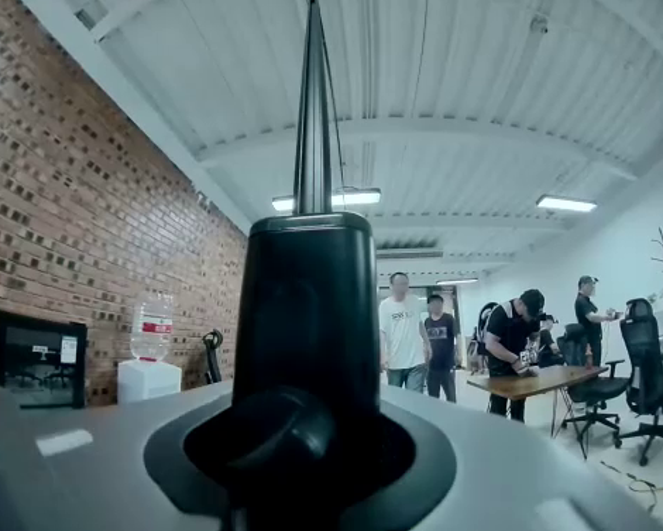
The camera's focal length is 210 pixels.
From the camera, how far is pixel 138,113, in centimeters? 96.1 centimeters, roughly.
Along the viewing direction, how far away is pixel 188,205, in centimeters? That's 157.6 centimeters.
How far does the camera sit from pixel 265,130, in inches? 66.6 inches, roughly.
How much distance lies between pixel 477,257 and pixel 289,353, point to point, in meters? Straight line: 5.480 meters.
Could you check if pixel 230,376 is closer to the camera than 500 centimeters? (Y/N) Y
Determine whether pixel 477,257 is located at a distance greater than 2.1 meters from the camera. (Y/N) Y
